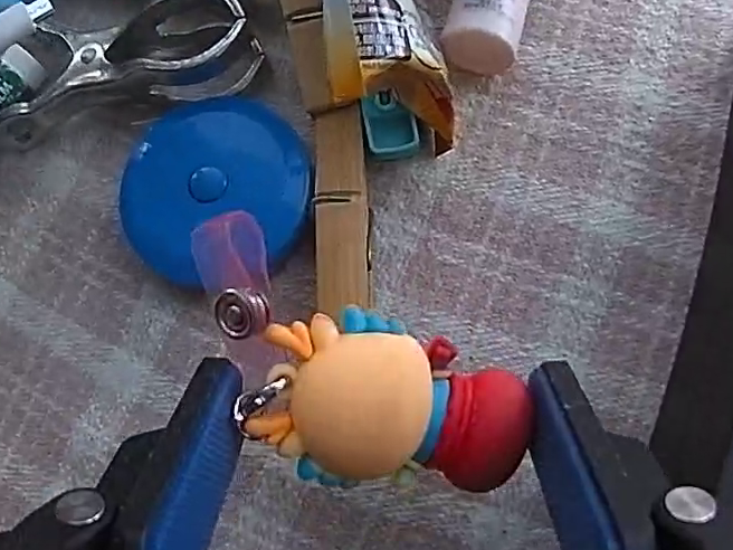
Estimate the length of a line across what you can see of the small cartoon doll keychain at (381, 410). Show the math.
True size ≈ 4.5 cm
Opposite edges: (269, 371), (521, 460)
Size in pixels = sqrt((521 - 269)^2 + (460 - 371)^2) = 267 px
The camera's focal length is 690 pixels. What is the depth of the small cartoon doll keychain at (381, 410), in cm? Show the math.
Distance from the camera = focal length * true size / size in pixels = 690 * 4.5 / 267 = 11.6 cm
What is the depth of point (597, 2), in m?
0.19
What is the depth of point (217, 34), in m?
0.17
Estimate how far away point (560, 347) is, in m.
0.15
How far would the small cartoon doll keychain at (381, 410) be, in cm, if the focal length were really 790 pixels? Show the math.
Distance from the camera = focal length * true size / size in pixels = 790 * 4.5 / 267 = 13.3 cm
